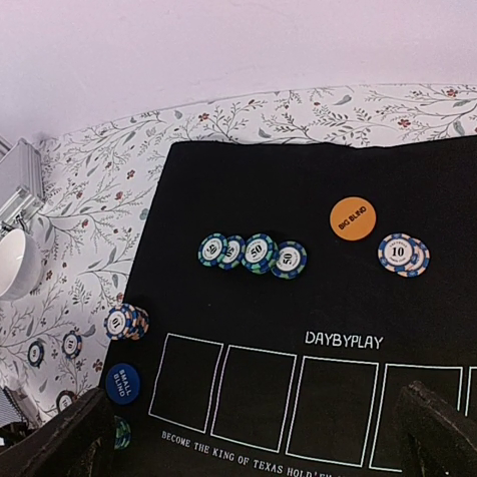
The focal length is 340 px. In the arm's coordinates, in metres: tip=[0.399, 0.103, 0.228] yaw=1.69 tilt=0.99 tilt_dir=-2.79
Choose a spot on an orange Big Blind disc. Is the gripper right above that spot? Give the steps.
Orange Big Blind disc: pixel (352, 213)
Where the gripper would land: (336, 405)
Gap right in the image ≈ 0.037 m
Gap up in the image ≈ 0.186 m
Image right, in the arm's axes = (cos(yaw), sin(yaw)) = (cos(1.69), sin(1.69)) = (-0.119, 0.993)
Image up, in the arm's axes = (-sin(yaw), cos(yaw)) = (-0.993, -0.119)
Move = gap right · image right + gap up · image up = 0.037 · (-0.119, 0.993) + 0.186 · (-0.993, -0.119) = (-0.189, 0.015) m
Target = tip + move = (0.399, 0.103) + (-0.189, 0.015) = (0.210, 0.118) m
Length of the move = √((-0.189)² + 0.015²) = 0.190 m
Lined up (within 0.02 m)? 0.190 ≥ 0.02, so no
